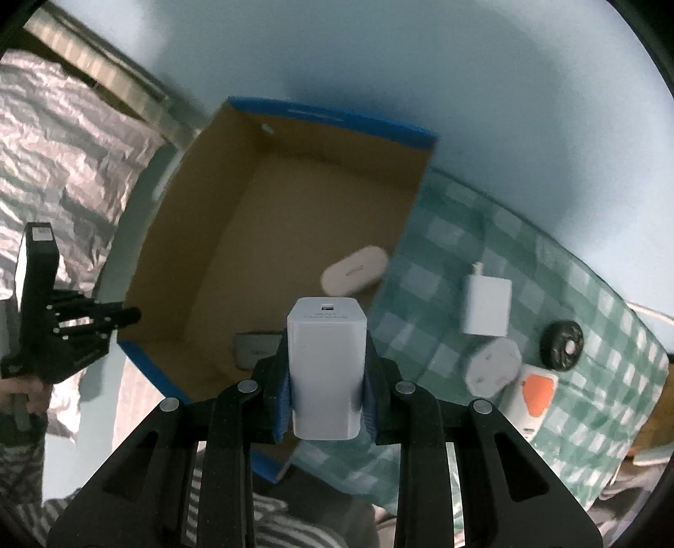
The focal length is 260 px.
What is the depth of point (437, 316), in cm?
25.8
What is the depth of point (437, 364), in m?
0.250
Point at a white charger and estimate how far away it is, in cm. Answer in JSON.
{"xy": [326, 328], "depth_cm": 8.9}
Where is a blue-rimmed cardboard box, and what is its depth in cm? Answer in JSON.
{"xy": [279, 189], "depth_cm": 32.0}
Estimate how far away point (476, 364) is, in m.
0.222
